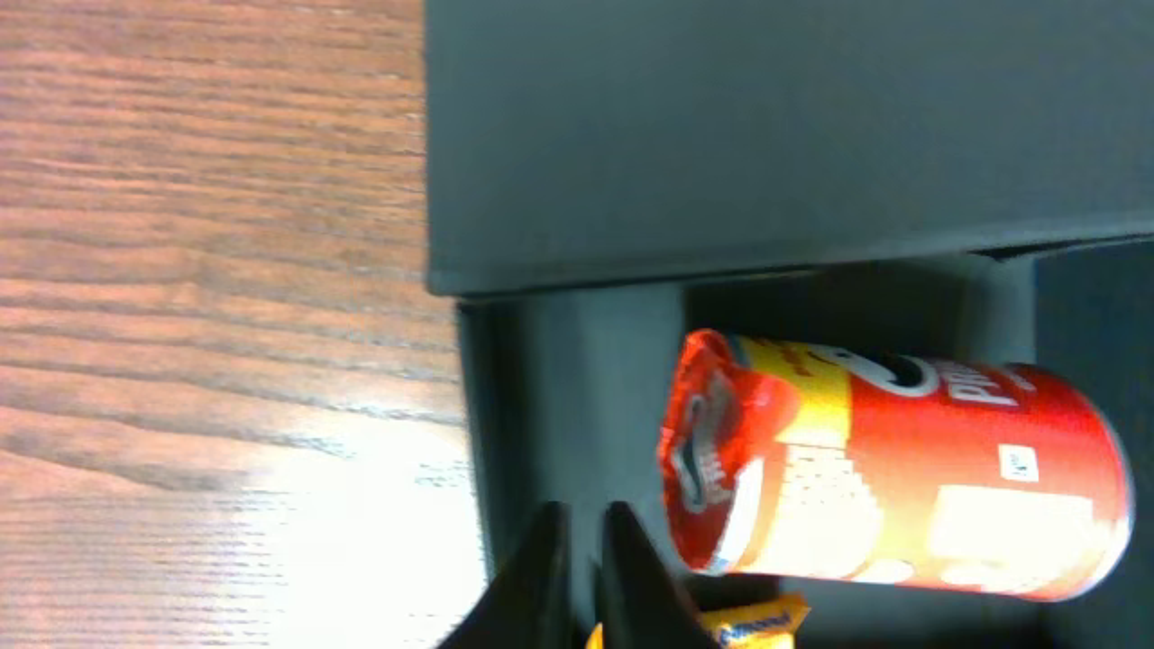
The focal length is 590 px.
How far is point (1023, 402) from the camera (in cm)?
15.0
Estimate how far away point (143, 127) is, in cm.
18.2
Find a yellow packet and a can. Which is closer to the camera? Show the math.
Yellow packet: pixel (760, 624), depth ≈ 19.4 cm
Can: pixel (868, 467), depth ≈ 13.6 cm
Depths: 13.6 < 19.4
Answer: can
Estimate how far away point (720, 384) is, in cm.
14.7
